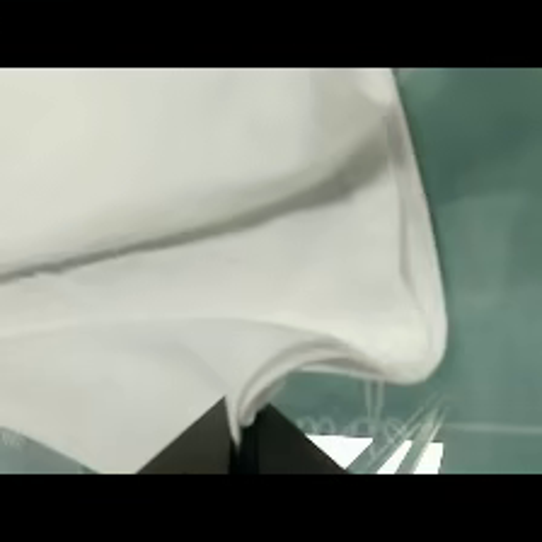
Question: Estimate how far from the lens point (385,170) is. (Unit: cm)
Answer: 22.4 centimetres

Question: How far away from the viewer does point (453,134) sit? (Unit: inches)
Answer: 7.8 inches

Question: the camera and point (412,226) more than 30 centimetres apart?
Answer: no

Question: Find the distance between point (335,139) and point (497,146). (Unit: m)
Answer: 0.064 metres

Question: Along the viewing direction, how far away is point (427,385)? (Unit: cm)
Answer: 24.8 centimetres

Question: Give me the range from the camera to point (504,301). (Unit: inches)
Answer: 8.3 inches

